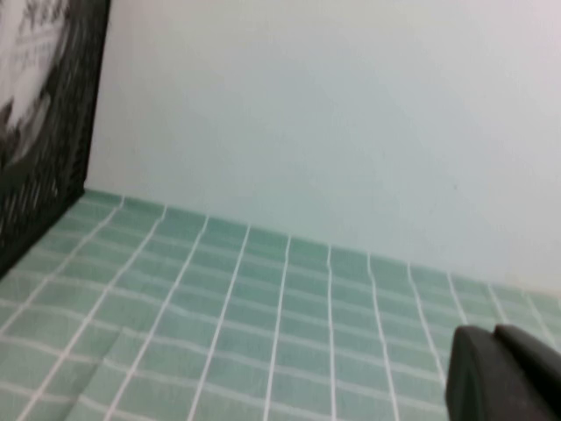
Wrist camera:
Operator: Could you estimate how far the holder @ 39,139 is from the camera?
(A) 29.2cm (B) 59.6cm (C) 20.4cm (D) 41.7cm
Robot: D
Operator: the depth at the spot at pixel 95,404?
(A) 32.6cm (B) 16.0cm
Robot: A
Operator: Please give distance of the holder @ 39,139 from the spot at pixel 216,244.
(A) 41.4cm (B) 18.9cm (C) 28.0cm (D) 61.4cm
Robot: B
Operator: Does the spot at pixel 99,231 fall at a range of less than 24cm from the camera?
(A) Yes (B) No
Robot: B
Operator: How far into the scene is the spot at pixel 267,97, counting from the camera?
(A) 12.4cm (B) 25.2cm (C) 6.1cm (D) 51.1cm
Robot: D
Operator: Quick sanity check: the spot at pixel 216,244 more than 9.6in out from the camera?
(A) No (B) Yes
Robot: B
